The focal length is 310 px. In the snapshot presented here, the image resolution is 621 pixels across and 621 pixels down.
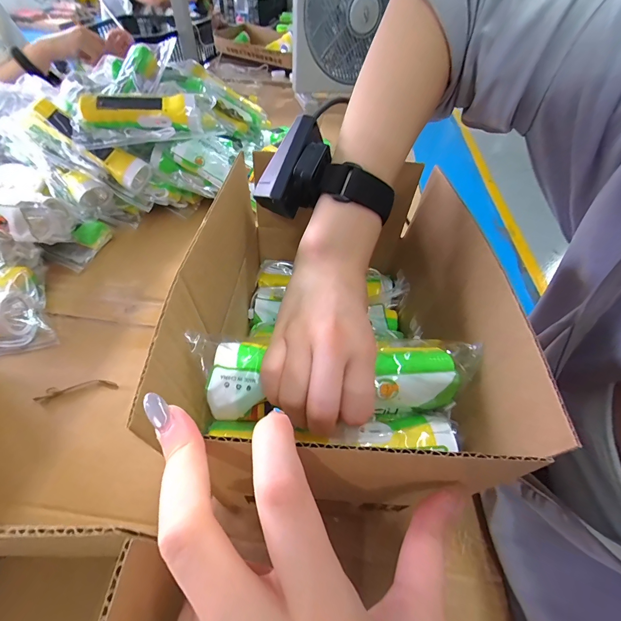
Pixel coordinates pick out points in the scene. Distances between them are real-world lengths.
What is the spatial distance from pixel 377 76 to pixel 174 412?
25.5 cm

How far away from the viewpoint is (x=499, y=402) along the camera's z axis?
0.190 metres

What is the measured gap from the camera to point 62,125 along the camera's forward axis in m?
0.465

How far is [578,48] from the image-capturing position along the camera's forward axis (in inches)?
7.15

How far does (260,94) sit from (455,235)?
1118 mm

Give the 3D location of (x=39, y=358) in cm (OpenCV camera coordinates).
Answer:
(-31.4, 5.5, 36.3)

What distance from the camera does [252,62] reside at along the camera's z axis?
48.30 inches

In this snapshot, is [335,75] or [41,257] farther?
[335,75]

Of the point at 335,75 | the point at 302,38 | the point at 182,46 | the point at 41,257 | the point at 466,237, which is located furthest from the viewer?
the point at 182,46

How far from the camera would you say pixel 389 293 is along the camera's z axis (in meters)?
0.371

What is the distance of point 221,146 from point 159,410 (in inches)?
20.33

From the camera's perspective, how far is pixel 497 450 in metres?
0.178

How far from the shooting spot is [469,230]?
0.795ft

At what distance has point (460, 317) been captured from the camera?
255mm

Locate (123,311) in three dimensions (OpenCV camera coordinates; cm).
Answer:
(-24.8, 0.1, 41.5)

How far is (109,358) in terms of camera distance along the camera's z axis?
36.5cm

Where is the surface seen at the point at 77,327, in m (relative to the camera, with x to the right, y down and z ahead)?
(-0.292, 0.022, 0.391)

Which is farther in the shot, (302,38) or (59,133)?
(302,38)

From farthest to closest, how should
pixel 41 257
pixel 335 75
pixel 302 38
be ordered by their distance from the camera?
pixel 335 75, pixel 302 38, pixel 41 257

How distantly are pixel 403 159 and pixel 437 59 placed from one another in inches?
2.39

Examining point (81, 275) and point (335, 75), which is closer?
point (81, 275)

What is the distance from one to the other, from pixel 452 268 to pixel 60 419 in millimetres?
413

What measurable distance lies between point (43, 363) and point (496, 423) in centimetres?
45.2
